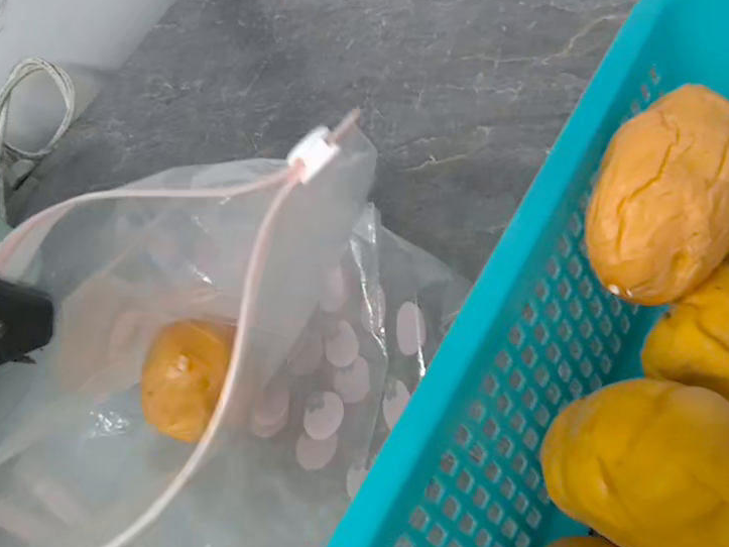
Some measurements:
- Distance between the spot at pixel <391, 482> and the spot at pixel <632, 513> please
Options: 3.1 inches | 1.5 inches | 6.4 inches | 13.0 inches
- 3.1 inches
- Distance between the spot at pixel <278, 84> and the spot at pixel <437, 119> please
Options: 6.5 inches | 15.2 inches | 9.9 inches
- 6.5 inches
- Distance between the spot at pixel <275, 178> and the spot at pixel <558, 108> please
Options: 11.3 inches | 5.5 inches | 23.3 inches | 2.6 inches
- 11.3 inches
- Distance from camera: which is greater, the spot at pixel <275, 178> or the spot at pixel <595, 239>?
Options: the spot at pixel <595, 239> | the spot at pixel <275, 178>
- the spot at pixel <595, 239>
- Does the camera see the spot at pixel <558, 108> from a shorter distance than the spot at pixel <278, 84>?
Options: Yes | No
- Yes
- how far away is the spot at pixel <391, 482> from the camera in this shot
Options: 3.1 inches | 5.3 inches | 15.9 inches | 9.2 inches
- 9.2 inches
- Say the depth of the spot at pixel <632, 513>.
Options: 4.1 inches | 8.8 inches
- 8.8 inches
